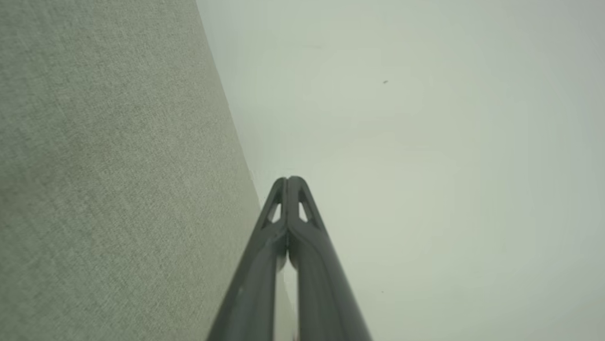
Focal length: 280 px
(1) For this image, determine the depth of pixel 208,158. In inches, please.
Solution: 13.0
(2) Depth estimate for pixel 408,304, please. In inches, please.
Solution: 31.0
(3) What's the distance to pixel 290,44 from the camera position? In inches, please.
Solution: 20.2
(4) how much behind pixel 92,146 is pixel 219,173
In inches, please.
Solution: 8.0
(5) I'm trying to tell which is farther from the camera, pixel 530,333 or pixel 503,70.
Solution: pixel 530,333
(6) Work out how far pixel 503,70 is from pixel 92,146. In inches, please.
Solution: 24.8
